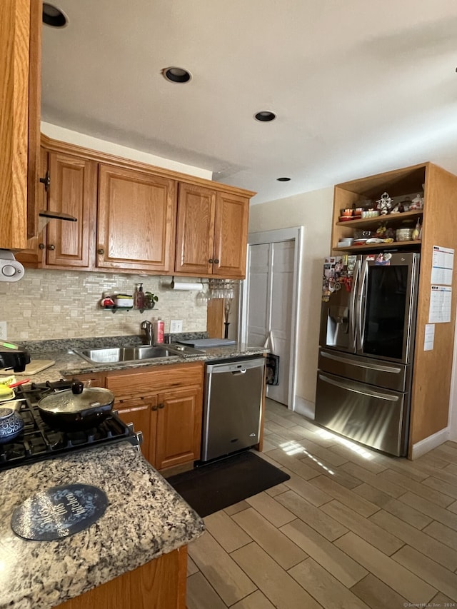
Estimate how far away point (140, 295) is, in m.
2.87
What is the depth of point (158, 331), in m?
2.90
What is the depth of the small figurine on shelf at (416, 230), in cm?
282.6
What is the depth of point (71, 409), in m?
1.10
